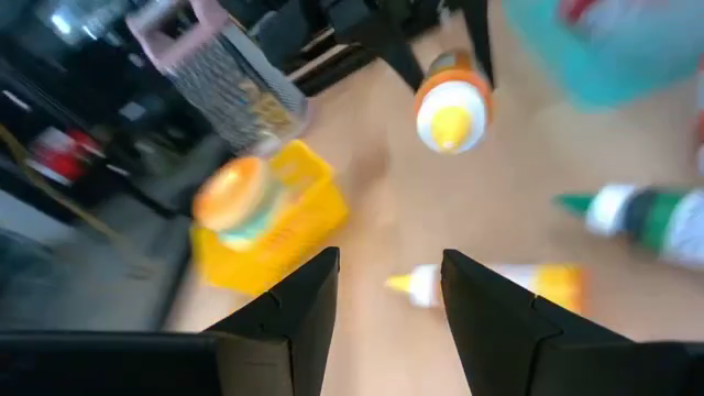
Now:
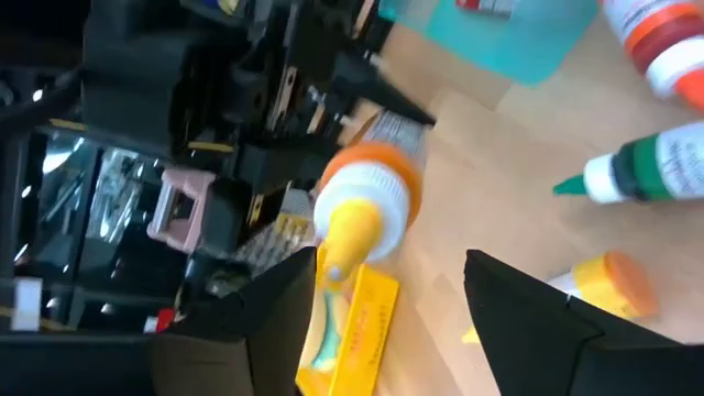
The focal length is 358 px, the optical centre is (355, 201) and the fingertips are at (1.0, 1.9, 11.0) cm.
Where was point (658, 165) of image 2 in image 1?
[668, 224]
